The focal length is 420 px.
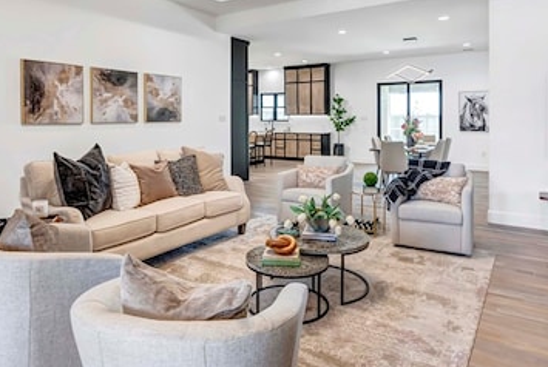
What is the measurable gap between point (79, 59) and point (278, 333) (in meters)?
4.80

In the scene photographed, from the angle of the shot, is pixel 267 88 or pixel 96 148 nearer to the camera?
pixel 96 148

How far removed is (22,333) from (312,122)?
10.8m

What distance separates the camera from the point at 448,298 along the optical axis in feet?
10.5

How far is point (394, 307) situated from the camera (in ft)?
9.95

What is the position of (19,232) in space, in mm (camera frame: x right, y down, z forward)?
(-1161, 211, 1880)

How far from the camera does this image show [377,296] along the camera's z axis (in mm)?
3194

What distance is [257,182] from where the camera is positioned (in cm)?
830

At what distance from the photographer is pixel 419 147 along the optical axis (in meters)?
7.57

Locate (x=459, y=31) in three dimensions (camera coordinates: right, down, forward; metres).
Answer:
(3.41, -2.85, 7.61)

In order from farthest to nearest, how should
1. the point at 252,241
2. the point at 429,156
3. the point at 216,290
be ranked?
the point at 429,156 > the point at 252,241 > the point at 216,290

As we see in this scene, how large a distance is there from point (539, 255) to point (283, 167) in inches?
278

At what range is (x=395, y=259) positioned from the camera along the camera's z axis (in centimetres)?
398

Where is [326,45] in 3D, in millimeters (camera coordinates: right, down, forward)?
(1116, -3019, 8769)

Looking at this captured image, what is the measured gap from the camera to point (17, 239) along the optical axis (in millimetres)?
1875

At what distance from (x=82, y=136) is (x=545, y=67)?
5494 millimetres

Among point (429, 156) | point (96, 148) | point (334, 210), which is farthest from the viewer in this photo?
point (429, 156)

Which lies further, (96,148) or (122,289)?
(96,148)

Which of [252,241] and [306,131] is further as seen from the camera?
[306,131]

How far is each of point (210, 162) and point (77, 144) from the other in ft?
5.76

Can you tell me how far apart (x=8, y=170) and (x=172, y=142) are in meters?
2.43

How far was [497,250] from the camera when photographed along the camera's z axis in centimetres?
429

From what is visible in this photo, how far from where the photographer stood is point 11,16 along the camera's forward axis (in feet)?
13.7
